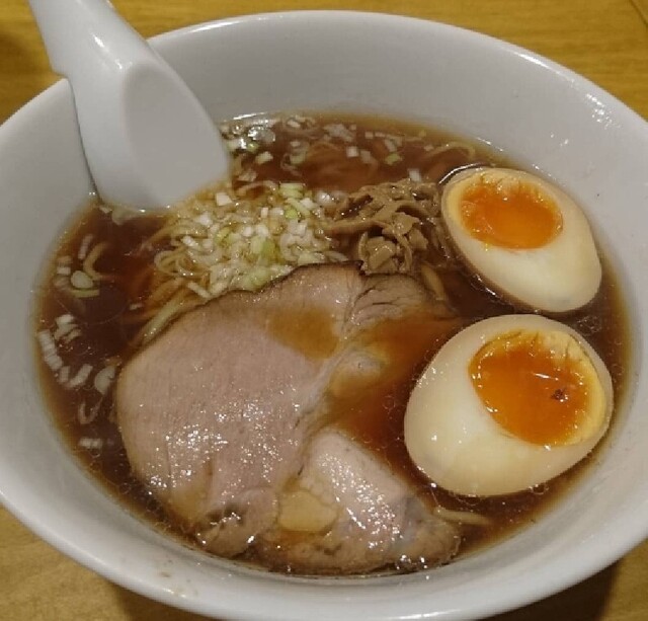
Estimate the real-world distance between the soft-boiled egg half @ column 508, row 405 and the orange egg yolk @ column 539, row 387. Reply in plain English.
About 1.0 centimetres, straight-line.
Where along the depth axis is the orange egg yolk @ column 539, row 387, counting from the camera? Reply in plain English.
It's 27.7 centimetres away.
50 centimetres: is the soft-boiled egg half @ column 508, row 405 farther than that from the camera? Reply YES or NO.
NO
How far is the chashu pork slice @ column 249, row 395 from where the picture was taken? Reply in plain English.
The chashu pork slice @ column 249, row 395 sits about 27.8 centimetres away.
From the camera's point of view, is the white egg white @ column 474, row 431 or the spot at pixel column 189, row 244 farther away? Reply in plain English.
The spot at pixel column 189, row 244 is deeper.
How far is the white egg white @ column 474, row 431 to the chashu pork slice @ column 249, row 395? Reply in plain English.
Approximately 5.6 centimetres.
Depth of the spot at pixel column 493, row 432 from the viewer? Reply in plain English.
Somewhere near 26.7 centimetres.
